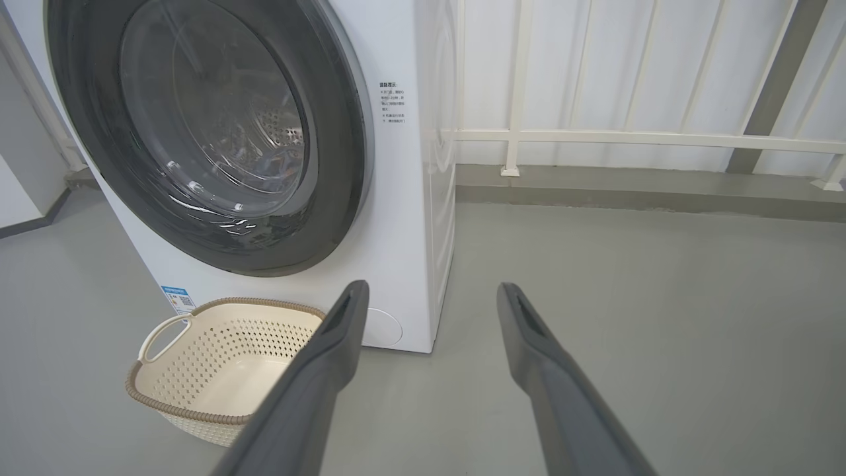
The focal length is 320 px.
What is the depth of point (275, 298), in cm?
59.8
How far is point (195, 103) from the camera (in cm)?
46.4
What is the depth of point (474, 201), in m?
1.233
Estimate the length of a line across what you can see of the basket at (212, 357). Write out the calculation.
Actual span ≈ 22.7 cm
Opposite edges: (167, 419), (257, 298)
Span in the image = √((257 − 167)² + (419 − 298)²) = 151 px
